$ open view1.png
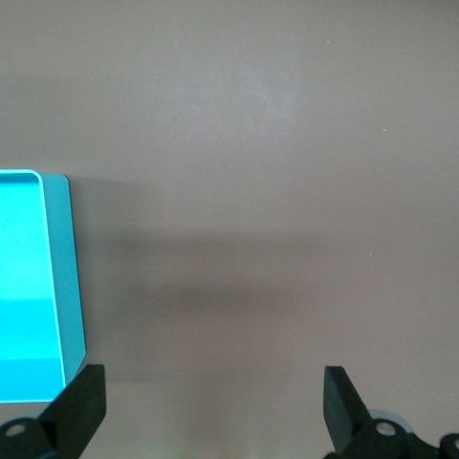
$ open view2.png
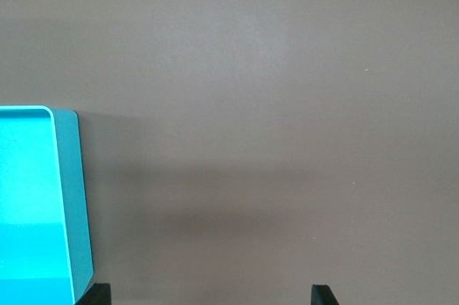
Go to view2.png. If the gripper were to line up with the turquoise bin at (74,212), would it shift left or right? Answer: left
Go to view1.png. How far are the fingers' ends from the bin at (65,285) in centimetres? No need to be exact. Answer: 44 centimetres
